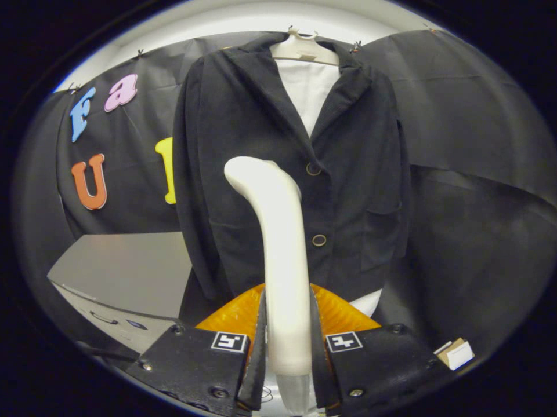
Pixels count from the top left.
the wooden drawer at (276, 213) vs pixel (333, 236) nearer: not visible
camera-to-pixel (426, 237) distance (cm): 48
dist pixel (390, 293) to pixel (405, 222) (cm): 60
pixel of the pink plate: not visible
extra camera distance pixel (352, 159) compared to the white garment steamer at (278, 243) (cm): 15
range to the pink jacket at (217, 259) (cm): not in the image
